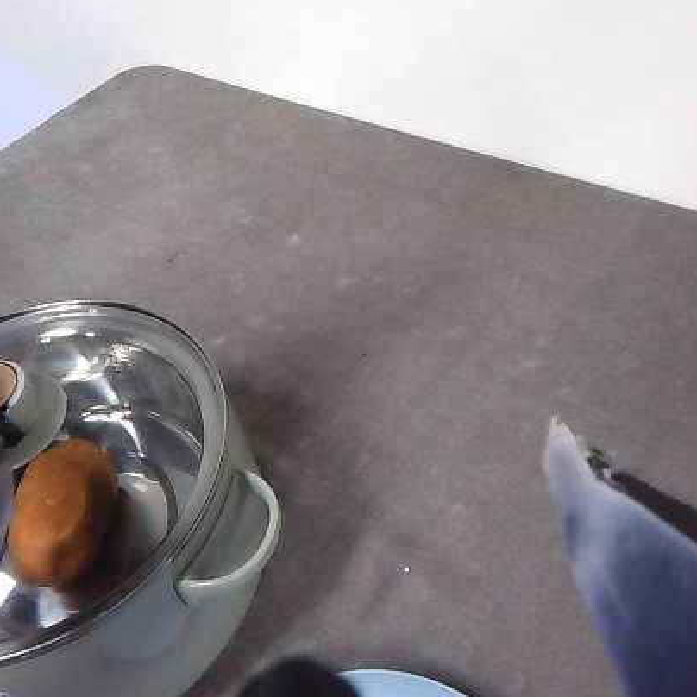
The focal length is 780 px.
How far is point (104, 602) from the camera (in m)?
0.374
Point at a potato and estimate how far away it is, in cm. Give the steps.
Pixel: (64, 511)
Edges: (39, 585), (87, 440)
Size in the image = √((87 − 39)² + (585 − 440)²) = 153 px
Real size ≈ 8.9 cm
Depth = focal length × real size ÷ size in the image = 780 × 8.9 ÷ 153 = 45.4 cm
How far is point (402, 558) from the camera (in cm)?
50.4
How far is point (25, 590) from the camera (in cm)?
50.2
